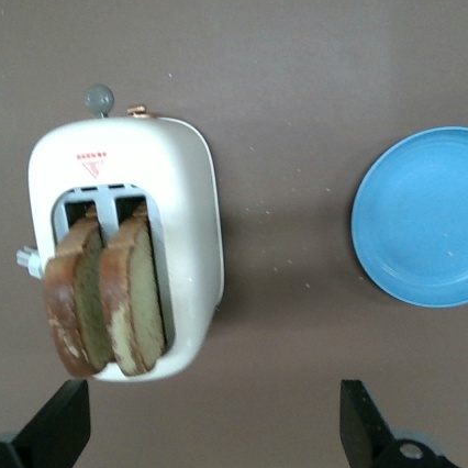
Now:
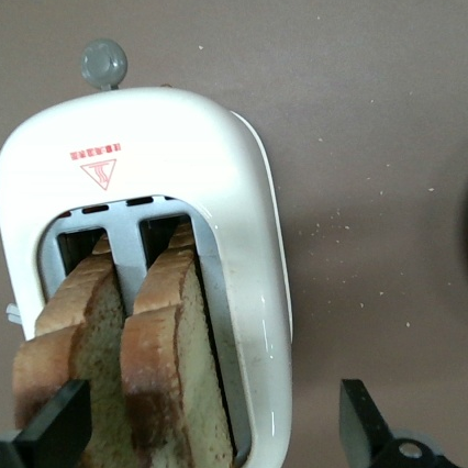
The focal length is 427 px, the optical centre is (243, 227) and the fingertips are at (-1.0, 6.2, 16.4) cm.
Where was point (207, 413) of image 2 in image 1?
[147, 309]
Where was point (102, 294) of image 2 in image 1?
[92, 239]
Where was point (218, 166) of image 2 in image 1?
[163, 169]
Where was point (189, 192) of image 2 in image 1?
[145, 184]
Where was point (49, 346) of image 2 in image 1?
[63, 260]
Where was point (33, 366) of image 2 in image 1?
[54, 269]
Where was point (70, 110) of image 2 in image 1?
[77, 129]
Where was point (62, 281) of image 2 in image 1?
[66, 231]
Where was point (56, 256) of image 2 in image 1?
[63, 216]
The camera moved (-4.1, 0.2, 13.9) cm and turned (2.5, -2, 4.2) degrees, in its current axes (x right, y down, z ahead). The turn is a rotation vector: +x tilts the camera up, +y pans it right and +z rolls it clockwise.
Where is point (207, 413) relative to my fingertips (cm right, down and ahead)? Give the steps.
Match in image 1: (147, 309)
Lens distortion: small
Corrected for the turn = (147, 309) rotated by (-2.5, 2, -4.2) degrees = (169, 334)
Shift in y = 334 − 413 = -79 px
Pixels from centre = 334 − 227 = 107 px
Depth = (focal length × move down − pixels from centre × move ahead) / shift = (427 × 0.2 − 107 × 13.9) / (-79) = (85.4 − 1487.3) / (-79) = -1401.9 / (-79) = 17.7 cm
Right of the camera = (x − centre x) × depth / focal length = (207 − 243) × 17.7 / 427 = -1.5 cm
Down from the camera = (y − centre y) × depth / focal length = (413 − 227) × 17.7 / 427 = 7.7 cm
From the fingertips = (right, down, depth) − fingertips = (-1.5, 7.7, 17.7) − (-1.0, 6.2, 16.4) = (-0.5, 1.5, 1.3) cm
If I closed now, would that point be between the fingertips? maybe
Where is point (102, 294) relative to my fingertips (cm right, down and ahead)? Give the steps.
Match in image 1: (92, 239)
Lens distortion: small
Corrected for the turn = (92, 239) rotated by (-2.5, 2, -4.2) degrees = (110, 268)
Shift in y = 268 − 294 = -26 px
Pixels from centre = 268 − 227 = 41 px
Depth = (focal length × move down − pixels from centre × move ahead) / shift = (427 × 0.2 − 41 × 13.9) / (-26) = (85.4 − 569.9) / (-26) = -484.5 / (-26) = 18.6 cm
Right of the camera = (x − centre x) × depth / focal length = (102 − 243) × 18.6 / 427 = -6.1 cm
Down from the camera = (y − centre y) × depth / focal length = (294 − 227) × 18.6 / 427 = 2.9 cm
From the fingertips = (right, down, depth) − fingertips = (-6.1, 2.9, 18.6) − (-1.0, 6.2, 16.4) = (-5.1, -3.3, 2.2) cm
If I closed now, would that point be between the fingertips? no
